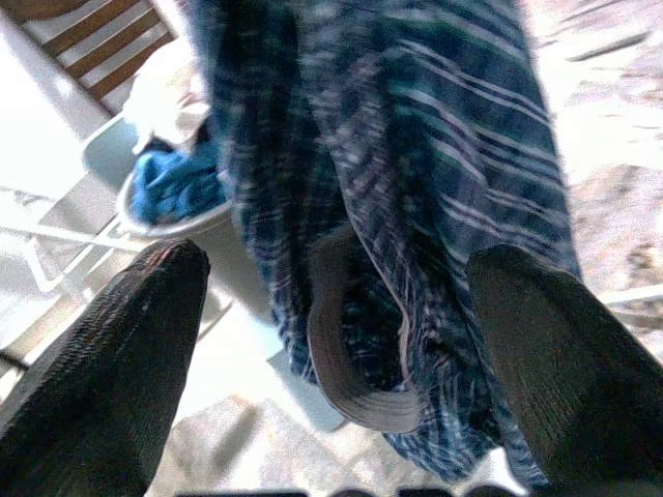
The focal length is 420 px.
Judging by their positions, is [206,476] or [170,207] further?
[206,476]

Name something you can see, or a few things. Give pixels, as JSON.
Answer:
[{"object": "plaid fabric", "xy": [414, 207]}]

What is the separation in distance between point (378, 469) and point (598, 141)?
3.071 feet

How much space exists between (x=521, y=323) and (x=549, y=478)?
2.7cm

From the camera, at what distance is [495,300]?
0.09m

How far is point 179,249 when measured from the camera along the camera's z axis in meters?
0.09

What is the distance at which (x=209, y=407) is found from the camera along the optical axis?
3.460 ft

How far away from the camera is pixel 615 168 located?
97.7cm

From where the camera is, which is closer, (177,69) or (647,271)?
(177,69)

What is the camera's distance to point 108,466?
0.198ft

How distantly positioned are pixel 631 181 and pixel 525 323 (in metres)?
1.08

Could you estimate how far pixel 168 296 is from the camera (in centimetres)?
7.9

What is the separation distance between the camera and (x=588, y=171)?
1002 mm

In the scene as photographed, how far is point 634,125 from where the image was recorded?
1.03m

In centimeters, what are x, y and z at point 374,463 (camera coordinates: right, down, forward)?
(8.1, 42.3, 80.3)

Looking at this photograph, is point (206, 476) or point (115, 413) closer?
point (115, 413)

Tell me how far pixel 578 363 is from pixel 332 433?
88.9cm

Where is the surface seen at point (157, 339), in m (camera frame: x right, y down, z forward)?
(-0.031, 0.017, 0.073)
